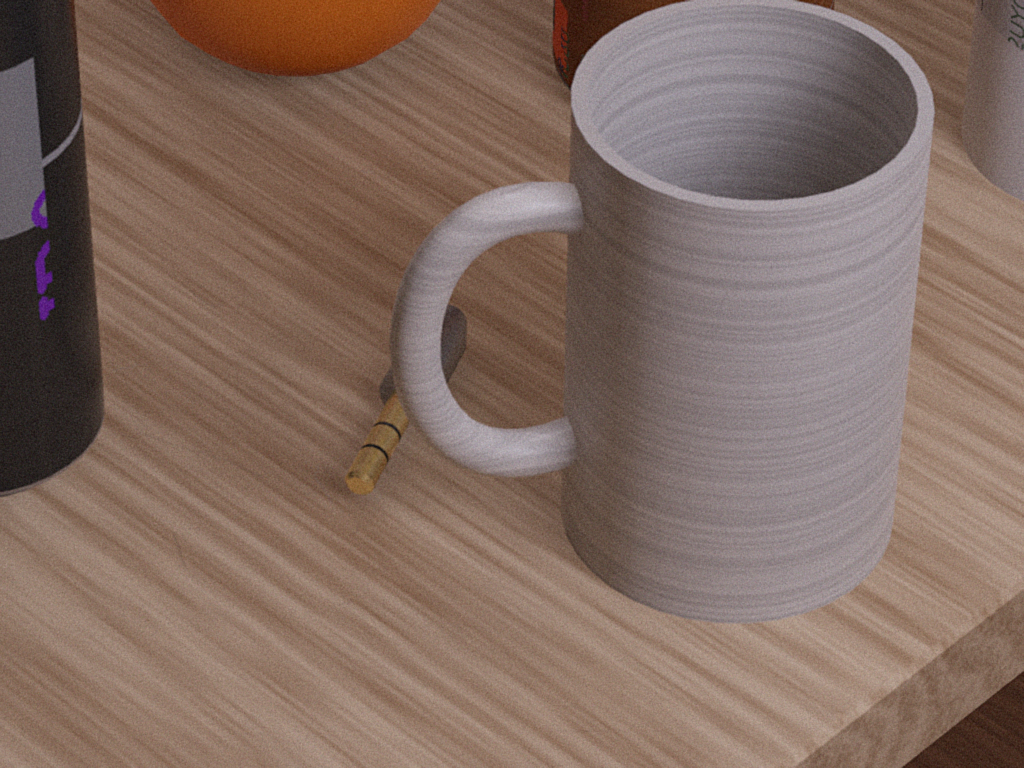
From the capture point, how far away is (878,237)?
0.723 meters

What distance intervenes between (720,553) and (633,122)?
8.7 centimetres

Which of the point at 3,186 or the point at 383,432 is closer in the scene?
the point at 3,186

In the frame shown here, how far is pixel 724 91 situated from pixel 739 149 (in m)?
0.015

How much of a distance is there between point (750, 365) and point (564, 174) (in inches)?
6.56

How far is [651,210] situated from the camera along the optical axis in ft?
2.348

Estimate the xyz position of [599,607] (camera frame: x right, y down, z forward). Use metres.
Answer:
(0.018, 0.045, 0.779)

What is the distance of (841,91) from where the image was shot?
763 millimetres

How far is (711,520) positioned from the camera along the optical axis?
75.8 centimetres

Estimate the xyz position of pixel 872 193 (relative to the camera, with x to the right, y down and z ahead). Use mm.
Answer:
(67, -35, 714)

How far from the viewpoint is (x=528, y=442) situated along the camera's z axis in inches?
30.45

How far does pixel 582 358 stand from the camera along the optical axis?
2.483 ft

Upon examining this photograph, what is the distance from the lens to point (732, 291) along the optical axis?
0.721 m

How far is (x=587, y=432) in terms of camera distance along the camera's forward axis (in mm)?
766

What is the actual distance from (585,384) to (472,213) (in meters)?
0.048

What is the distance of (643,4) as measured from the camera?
874mm

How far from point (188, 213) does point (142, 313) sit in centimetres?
3.7

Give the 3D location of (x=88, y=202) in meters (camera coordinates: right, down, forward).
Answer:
(-0.086, -0.037, 0.779)

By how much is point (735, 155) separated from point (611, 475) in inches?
2.81
